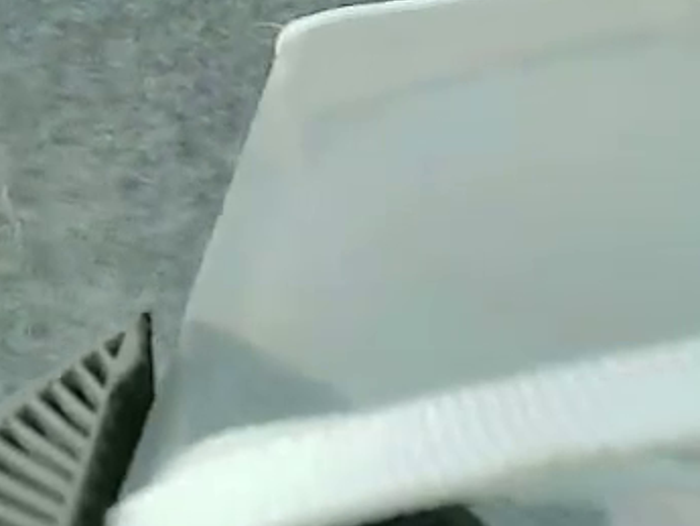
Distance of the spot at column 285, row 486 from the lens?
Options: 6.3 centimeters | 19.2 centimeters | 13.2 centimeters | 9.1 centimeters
9.1 centimeters
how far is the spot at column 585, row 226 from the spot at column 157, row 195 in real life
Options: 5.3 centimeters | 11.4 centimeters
11.4 centimeters
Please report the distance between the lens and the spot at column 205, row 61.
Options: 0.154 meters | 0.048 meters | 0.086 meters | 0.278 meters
0.278 meters
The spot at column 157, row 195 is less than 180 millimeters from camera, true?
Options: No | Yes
No
